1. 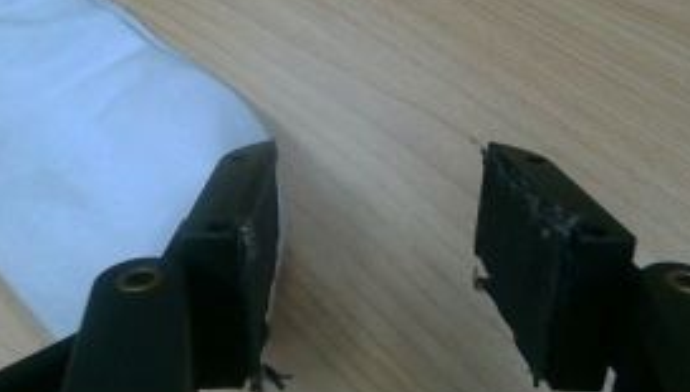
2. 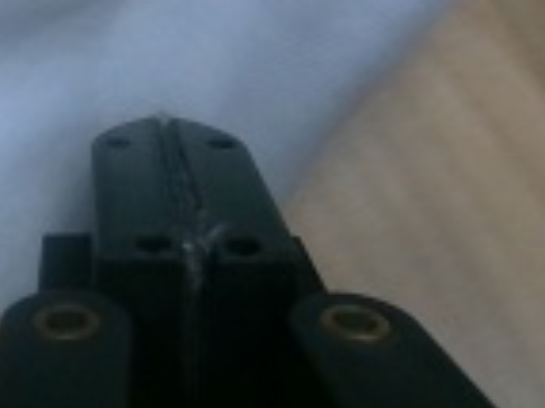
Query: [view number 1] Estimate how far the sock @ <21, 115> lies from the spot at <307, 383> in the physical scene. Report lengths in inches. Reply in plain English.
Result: 5.2 inches or so.
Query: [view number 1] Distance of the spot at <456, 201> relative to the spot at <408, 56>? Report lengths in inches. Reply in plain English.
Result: The distance is about 2.2 inches.
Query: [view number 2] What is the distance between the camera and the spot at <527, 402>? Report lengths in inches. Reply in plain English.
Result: 5.2 inches from the camera.
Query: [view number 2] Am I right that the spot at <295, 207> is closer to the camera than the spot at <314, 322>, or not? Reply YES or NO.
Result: NO.
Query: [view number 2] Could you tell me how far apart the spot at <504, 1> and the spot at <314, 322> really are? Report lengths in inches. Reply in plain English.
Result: Estimated: 3.3 inches.
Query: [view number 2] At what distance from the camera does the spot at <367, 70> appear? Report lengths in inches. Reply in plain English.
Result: About 5.0 inches from the camera.
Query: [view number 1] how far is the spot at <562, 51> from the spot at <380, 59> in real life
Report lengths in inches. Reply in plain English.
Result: I get 2.5 inches.
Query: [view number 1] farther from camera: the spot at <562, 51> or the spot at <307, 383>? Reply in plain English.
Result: It's the spot at <562, 51>.
